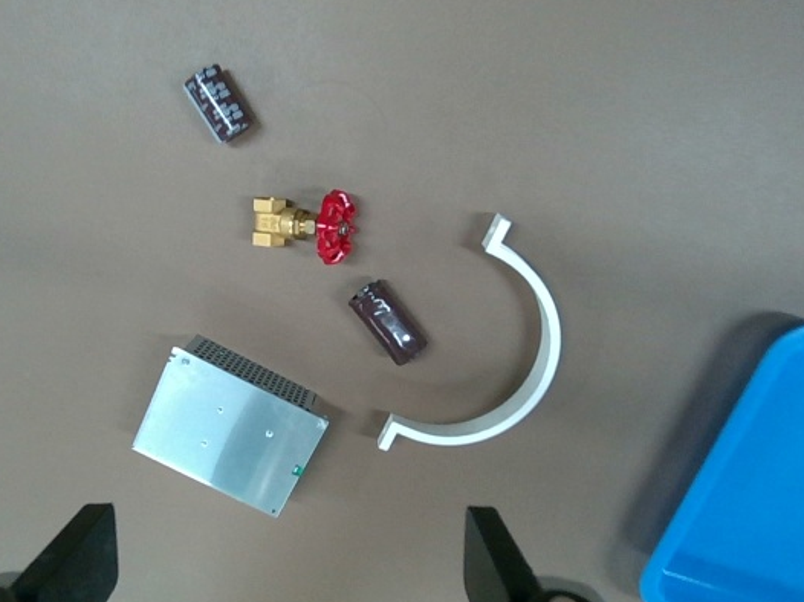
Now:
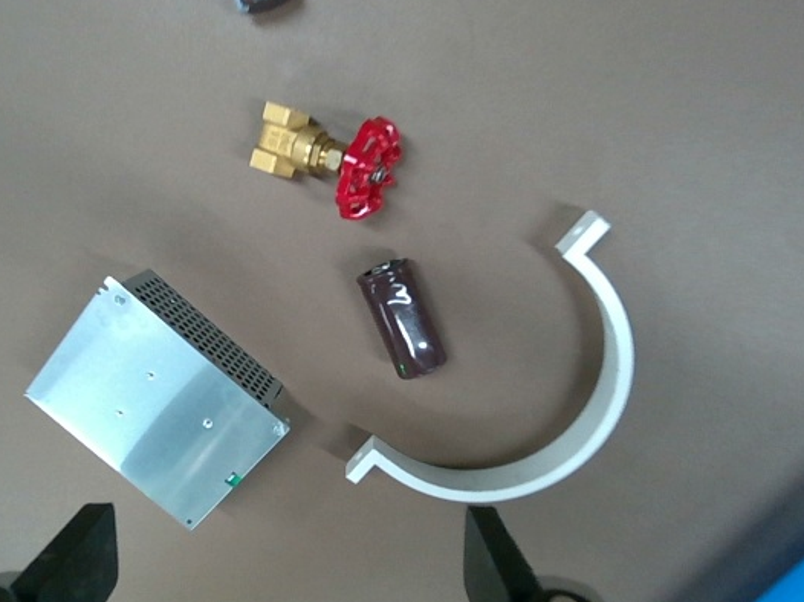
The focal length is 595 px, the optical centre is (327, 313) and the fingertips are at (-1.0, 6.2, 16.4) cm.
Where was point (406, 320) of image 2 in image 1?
[390, 323]
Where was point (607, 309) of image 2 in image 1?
[528, 280]
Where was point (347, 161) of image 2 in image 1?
[319, 227]
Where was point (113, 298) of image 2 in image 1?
[181, 361]
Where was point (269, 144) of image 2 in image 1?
[263, 227]
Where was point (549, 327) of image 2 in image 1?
[494, 301]
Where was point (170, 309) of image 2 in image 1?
[221, 359]
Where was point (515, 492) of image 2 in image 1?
[504, 426]
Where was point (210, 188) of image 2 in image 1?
[228, 266]
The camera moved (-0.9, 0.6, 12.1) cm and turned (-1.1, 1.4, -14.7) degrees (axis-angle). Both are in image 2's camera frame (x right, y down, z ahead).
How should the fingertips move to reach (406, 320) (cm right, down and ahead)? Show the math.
In image 1: (390, 323)
Lens distortion: small
Corrected for the turn = (390, 323) rotated by (1.1, -1.4, 14.7) degrees = (372, 325)
Parallax in x = 372 - 406 = -34 px
Pixels from centre = 372 - 327 = 45 px
Depth = (focal length · move right - pixels from centre · move ahead) / parallax = (595 · (-0.9) - 45 · 12.1) / (-34) = (-535.5 - 544.5) / (-34) = -1080 / (-34) = 31.8 cm
Right of the camera = (x - centre x) · depth / focal length = (406 - 327) · 31.8 / 595 = 4.2 cm
Down from the camera = (y - centre y) · depth / focal length = (320 - 313) · 31.8 / 595 = 0.4 cm
Offset = (right, down, depth) - fingertips = (4.2, 0.4, 31.8) - (-1.0, 6.2, 16.4) = (5.2, -5.8, 15.4) cm
If I closed now, would that point be between the fingertips? no
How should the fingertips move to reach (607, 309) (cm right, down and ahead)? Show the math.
In image 1: (528, 280)
Lens distortion: small
Corrected for the turn = (528, 280) rotated by (1.1, -1.4, 14.7) degrees = (515, 319)
Parallax in x = 515 - 607 = -92 px
Pixels from centre = 515 - 327 = 188 px
Depth = (focal length · move right - pixels from centre · move ahead) / parallax = (595 · (-0.9) - 188 · 12.1) / (-92) = (-535.5 - 2274.8) / (-92) = -2810.3 / (-92) = 30.5 cm
Right of the camera = (x - centre x) · depth / focal length = (607 - 327) · 30.5 / 595 = 14.4 cm
Down from the camera = (y - centre y) · depth / focal length = (309 - 313) · 30.5 / 595 = -0.2 cm
Offset = (right, down, depth) - fingertips = (14.4, -0.2, 30.5) - (-1.0, 6.2, 16.4) = (15.4, -6.4, 14.1) cm
If I closed now, would that point be between the fingertips? no
